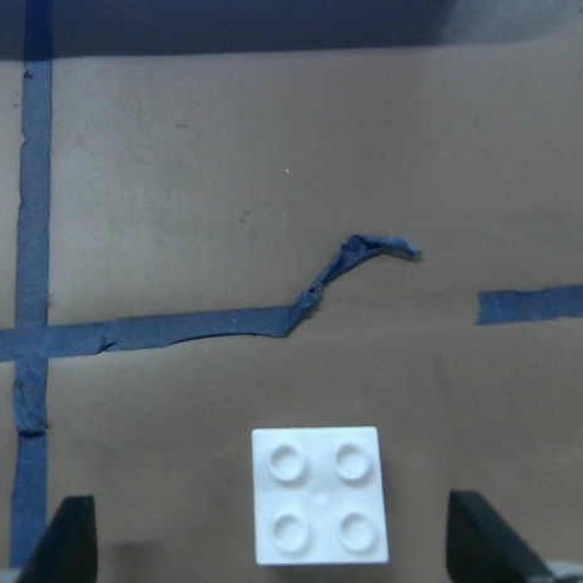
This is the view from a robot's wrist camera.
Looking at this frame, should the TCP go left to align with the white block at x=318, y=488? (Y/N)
N.

